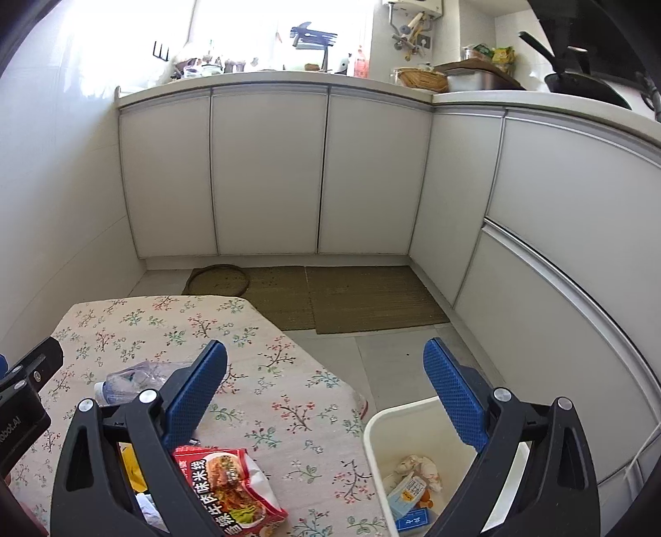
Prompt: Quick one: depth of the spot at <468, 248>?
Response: The depth of the spot at <468, 248> is 672 mm.

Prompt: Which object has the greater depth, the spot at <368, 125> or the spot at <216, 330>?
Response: Of the two, the spot at <368, 125> and the spot at <216, 330>, the farther is the spot at <368, 125>.

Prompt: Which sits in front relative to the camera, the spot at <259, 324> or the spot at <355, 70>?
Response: The nearer to the camera, of the spot at <259, 324> and the spot at <355, 70>, is the spot at <259, 324>.

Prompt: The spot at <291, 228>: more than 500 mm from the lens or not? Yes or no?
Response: Yes.

